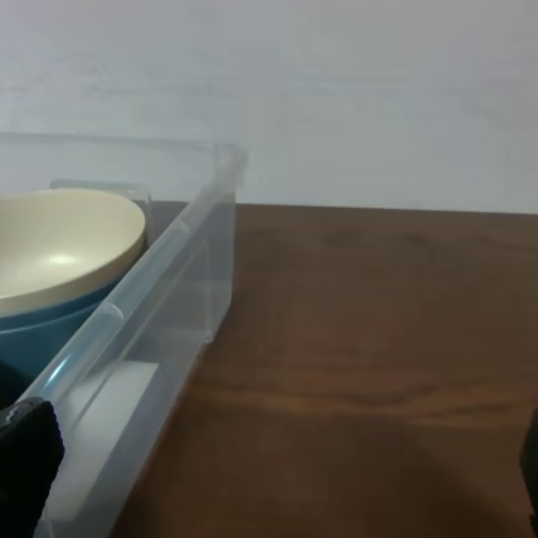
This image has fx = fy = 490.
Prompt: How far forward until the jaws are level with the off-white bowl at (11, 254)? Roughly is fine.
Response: 27 cm

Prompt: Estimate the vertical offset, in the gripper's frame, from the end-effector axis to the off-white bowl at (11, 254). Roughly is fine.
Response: Down: 8 cm

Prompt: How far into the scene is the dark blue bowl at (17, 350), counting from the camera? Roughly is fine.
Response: 27 cm

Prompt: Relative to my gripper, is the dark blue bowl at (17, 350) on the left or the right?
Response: Left

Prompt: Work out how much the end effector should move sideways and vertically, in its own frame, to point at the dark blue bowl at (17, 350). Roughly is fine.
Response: Left: 15 cm and down: 8 cm

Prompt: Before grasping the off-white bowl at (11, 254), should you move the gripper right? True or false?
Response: False

